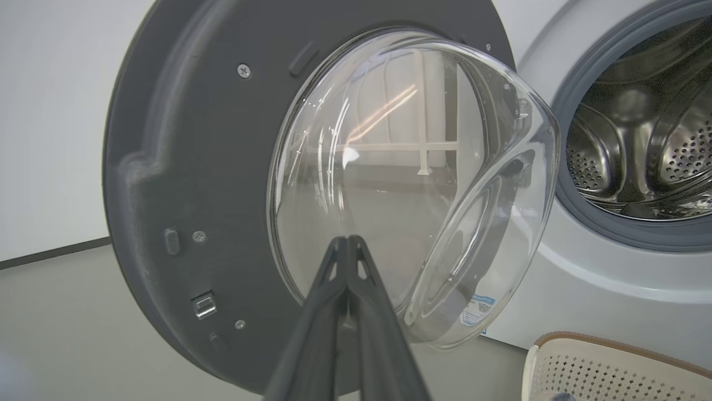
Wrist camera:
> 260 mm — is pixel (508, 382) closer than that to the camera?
No
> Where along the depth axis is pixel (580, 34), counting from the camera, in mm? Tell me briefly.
320 mm from the camera.
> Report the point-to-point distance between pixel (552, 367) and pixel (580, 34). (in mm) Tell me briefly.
Close to 522 mm.
